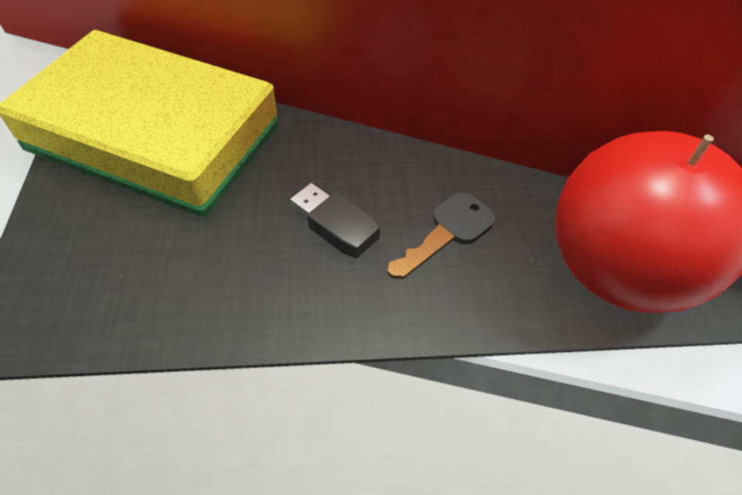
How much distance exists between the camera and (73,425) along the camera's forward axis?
3.346ft

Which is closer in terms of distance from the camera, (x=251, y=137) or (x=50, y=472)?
(x=251, y=137)

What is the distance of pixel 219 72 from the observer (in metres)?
0.243

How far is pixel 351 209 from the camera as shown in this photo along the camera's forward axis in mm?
218

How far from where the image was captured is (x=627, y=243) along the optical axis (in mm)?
168

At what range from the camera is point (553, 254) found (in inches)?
8.61

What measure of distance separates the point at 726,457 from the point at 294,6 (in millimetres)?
1151

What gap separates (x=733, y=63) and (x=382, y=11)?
0.123 metres

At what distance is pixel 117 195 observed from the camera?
0.232m

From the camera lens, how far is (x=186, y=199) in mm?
219

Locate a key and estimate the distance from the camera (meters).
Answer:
(447,230), 0.221 meters

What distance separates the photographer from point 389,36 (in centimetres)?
21.9

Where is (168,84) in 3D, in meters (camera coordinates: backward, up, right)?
(-0.237, 0.070, -0.087)

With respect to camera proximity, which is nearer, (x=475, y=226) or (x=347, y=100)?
(x=475, y=226)

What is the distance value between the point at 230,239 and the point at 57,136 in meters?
0.082

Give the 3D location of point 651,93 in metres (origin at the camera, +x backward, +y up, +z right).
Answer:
(-0.201, 0.056, 0.102)

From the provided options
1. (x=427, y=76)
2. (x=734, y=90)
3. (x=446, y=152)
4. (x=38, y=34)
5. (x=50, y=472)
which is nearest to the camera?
(x=734, y=90)

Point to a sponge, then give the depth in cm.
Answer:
(144, 120), 22.3 cm

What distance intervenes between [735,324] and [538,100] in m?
0.111
